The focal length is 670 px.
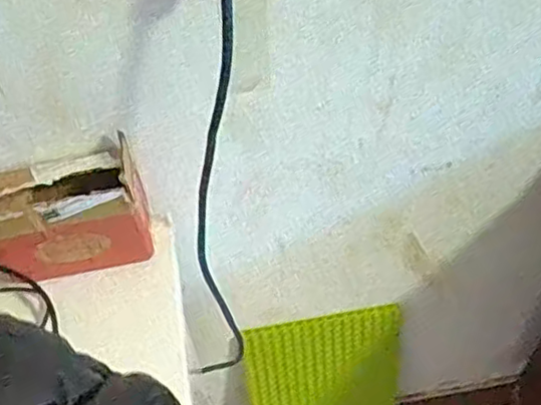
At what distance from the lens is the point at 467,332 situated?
1.079m

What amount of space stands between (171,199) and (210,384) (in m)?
0.414

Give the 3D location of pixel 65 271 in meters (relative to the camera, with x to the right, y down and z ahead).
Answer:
(-0.193, 0.065, 0.625)

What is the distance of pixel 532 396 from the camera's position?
1.040 metres

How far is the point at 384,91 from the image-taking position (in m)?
0.627

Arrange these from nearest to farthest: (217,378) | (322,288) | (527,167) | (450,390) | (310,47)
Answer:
(310,47)
(527,167)
(322,288)
(217,378)
(450,390)

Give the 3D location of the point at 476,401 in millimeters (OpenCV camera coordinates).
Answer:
(335, 325, 1099)

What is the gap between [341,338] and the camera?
0.933 metres

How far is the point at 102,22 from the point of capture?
53.3 cm

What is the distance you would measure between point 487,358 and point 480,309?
11.1 centimetres

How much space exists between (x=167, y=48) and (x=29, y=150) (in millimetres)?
166

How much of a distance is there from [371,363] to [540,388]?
273mm

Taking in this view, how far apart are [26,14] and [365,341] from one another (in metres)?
0.631

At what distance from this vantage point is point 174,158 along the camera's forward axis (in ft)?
2.110

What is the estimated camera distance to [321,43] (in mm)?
584

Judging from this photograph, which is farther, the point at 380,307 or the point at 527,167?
the point at 380,307

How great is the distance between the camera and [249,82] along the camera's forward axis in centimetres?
59.2

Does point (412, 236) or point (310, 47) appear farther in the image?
point (412, 236)

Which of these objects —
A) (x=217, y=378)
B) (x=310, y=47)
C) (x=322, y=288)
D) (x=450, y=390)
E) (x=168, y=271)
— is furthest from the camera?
(x=450, y=390)

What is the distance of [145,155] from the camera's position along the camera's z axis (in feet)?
2.095

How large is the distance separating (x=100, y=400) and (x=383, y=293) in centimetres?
67.5

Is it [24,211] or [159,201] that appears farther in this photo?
[159,201]

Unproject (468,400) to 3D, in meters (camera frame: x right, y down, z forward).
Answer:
(0.324, 0.325, 1.106)
